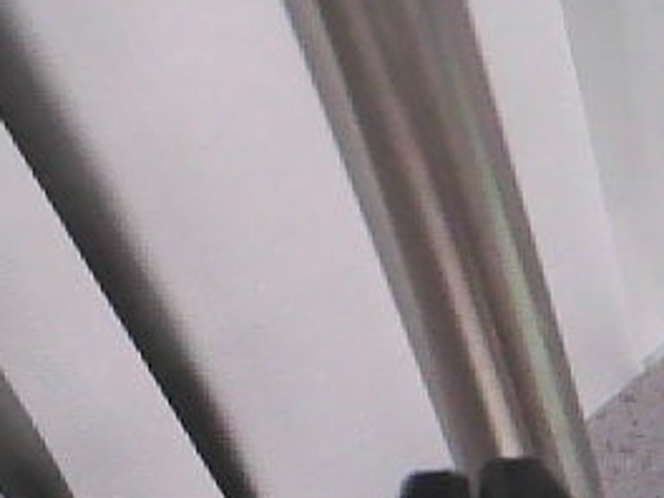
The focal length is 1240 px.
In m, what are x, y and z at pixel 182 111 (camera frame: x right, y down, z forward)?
(-0.034, -0.032, 0.286)

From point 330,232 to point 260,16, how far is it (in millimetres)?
57

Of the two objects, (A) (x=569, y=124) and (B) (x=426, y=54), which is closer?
(B) (x=426, y=54)

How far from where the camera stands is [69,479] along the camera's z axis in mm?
304

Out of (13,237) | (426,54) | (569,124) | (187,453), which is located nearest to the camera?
(426,54)

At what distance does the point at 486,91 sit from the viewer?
141 mm

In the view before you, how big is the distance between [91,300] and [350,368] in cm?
7.8

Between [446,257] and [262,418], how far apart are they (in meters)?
0.192

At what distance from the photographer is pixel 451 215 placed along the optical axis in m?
0.142

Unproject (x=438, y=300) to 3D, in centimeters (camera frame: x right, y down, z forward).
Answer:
(1.3, 0.6, 14.5)

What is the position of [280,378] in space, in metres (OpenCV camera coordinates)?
(-0.014, 0.034, 0.325)

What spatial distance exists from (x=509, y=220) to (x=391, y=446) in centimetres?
21.0

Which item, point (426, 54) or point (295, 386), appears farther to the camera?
point (295, 386)

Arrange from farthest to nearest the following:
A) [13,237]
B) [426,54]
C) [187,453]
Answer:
[187,453], [13,237], [426,54]

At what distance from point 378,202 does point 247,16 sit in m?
0.162

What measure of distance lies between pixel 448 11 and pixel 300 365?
205 millimetres

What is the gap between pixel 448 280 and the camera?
0.476 ft

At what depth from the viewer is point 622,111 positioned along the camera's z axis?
401 mm

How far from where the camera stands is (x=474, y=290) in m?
0.148

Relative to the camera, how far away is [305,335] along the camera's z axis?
323mm

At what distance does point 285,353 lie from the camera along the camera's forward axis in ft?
1.059

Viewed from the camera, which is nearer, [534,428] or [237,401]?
[534,428]

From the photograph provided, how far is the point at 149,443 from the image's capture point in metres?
0.311
